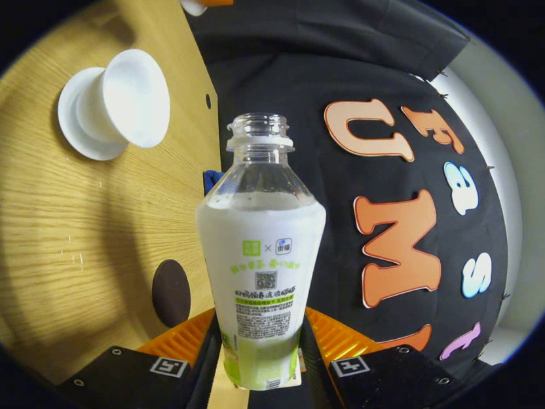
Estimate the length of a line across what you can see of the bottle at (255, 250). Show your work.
Physical size ≈ 5.1 cm
Edges: (200, 239), (314, 262)
Size in pixels = sqrt((314 - 200)^2 + (262 - 239)^2) = 116 px
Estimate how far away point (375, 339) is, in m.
0.48
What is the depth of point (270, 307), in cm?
8.6
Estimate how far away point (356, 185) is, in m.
0.57
